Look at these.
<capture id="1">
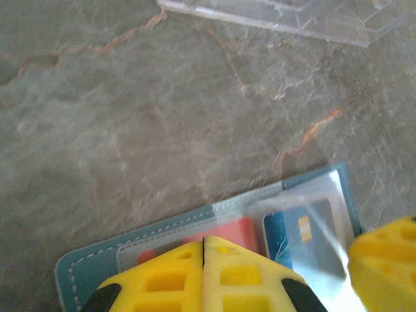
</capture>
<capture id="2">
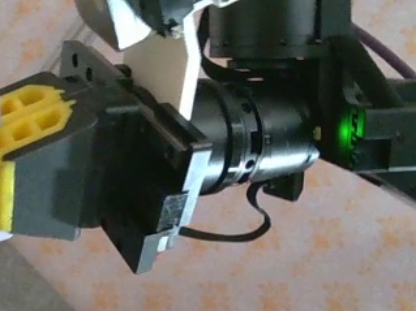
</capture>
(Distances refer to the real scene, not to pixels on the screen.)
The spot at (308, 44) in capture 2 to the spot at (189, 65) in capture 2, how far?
8.8cm
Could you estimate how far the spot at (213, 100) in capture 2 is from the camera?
25.1cm
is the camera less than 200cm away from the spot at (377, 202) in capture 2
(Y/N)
Y
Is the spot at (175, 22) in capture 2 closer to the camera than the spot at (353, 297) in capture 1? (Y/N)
N
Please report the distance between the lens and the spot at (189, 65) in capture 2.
20.9cm
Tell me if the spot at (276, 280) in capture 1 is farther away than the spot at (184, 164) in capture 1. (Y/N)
N
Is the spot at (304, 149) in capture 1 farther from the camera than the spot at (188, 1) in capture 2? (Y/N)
N
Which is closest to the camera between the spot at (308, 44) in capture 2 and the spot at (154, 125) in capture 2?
The spot at (154, 125) in capture 2
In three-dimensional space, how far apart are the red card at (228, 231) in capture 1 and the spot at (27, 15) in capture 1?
10.8cm
